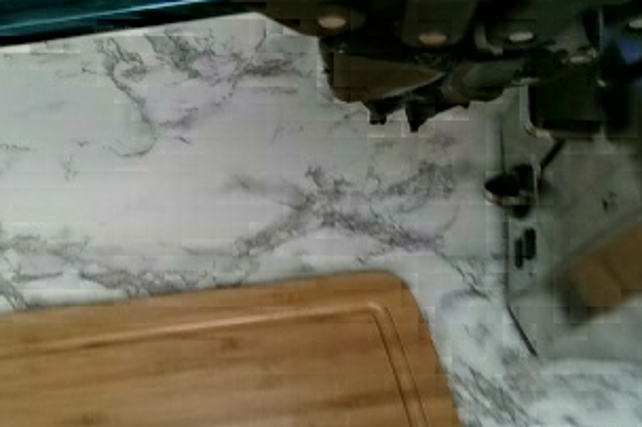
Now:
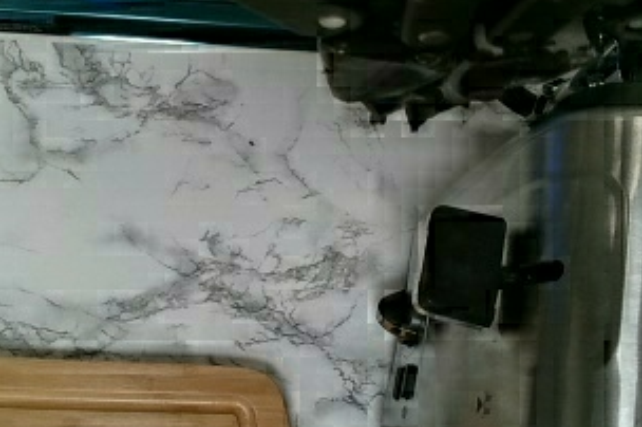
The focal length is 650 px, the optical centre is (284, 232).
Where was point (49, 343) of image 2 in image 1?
[194, 285]
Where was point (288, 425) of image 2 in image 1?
[421, 318]
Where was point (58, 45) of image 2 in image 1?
[148, 34]
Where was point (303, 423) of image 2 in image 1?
[432, 320]
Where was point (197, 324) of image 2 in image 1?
[318, 248]
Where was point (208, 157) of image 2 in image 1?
[297, 103]
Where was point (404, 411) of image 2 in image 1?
[530, 273]
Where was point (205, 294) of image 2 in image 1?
[320, 221]
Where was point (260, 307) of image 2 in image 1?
[372, 223]
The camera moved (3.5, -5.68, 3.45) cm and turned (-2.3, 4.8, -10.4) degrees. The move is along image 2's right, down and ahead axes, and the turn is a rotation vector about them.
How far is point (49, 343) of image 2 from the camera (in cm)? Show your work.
Match in image 1: (194, 285)
Lens distortion: small
Corrected for the turn = (194, 285) rotated by (2.3, -4.8, 10.4) degrees = (132, 237)
Shift in y = 237 − 343 = -106 px
Pixels from centre = 237 − 232 = 5 px
Depth = (focal length × move down − pixels from centre × move ahead) ÷ shift = (650 × (-5.68) − 5 × 3.45) ÷ (-106) = (-3692 − 17.25) ÷ (-106) = -3709.25 ÷ (-106) = 35.0 cm
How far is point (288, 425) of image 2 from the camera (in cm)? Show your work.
Match in image 1: (421, 318)
Lens distortion: small
Corrected for the turn = (421, 318) rotated by (2.3, -4.8, 10.4) degrees = (350, 309)
Shift in y = 309 − 425 = -116 px
Pixels from centre = 309 − 232 = 77 px
Depth = (focal length × move down − pixels from centre × move ahead) ÷ shift = (650 × (-5.68) − 77 × 3.45) ÷ (-116) = (-3692 − 265.65) ÷ (-116) = -3957.65 ÷ (-116) = 34.1 cm
